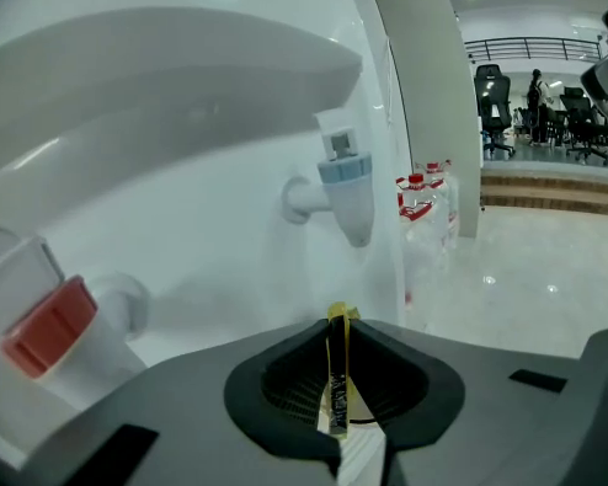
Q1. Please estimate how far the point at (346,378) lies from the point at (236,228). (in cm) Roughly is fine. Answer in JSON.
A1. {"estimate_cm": 11}

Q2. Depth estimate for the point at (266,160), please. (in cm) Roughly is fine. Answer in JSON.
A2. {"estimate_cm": 10}

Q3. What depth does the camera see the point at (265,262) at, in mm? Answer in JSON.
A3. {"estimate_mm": 110}

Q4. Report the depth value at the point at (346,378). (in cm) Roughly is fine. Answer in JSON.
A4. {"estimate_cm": 10}

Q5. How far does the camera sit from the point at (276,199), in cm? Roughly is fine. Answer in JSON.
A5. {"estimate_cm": 11}

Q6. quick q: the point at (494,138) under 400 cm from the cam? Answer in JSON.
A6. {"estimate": true}

